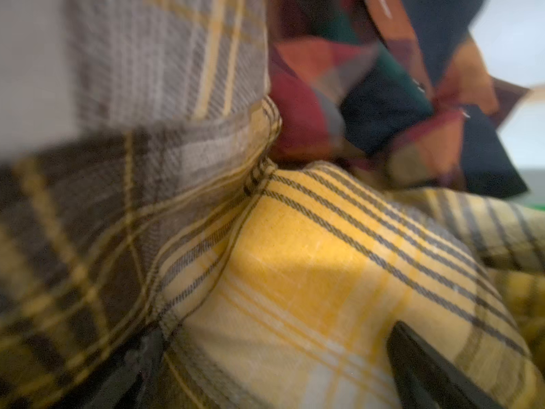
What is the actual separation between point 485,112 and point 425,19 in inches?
4.53

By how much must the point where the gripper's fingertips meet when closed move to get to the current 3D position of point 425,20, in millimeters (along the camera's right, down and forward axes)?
(146, -213, 121)

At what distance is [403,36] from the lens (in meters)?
0.207

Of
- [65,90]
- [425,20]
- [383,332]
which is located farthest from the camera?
[425,20]

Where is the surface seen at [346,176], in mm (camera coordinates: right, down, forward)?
(35, -12, 106)

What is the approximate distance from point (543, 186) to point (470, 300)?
0.722 ft

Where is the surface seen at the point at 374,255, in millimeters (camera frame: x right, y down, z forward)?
(42, 19, 93)

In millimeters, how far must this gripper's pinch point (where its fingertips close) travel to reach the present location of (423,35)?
282

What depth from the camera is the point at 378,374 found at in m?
0.085

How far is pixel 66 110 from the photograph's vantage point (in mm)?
41

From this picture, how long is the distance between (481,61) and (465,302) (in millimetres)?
279

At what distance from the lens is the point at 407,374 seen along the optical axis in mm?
78

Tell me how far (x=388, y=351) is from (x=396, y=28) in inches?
9.38

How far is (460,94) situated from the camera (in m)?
0.253

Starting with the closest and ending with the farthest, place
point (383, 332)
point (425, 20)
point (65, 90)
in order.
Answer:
point (65, 90), point (383, 332), point (425, 20)

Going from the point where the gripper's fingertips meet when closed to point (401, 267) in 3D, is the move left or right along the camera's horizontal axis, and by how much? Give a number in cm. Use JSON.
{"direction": "right", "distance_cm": 5.2}

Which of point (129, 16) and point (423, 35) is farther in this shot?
point (423, 35)

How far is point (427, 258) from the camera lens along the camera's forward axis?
100 millimetres

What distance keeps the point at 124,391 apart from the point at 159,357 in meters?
0.017

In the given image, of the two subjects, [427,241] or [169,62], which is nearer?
[169,62]

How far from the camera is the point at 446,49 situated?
9.17 inches

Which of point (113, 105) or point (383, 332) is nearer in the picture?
point (113, 105)

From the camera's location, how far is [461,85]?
253mm

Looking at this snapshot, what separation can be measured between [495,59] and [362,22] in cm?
22.2

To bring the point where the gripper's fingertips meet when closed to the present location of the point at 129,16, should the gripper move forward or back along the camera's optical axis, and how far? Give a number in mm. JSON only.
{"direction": "back", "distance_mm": 53}

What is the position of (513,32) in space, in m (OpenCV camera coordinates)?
(0.302, -0.201, 0.282)

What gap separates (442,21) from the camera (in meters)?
0.219
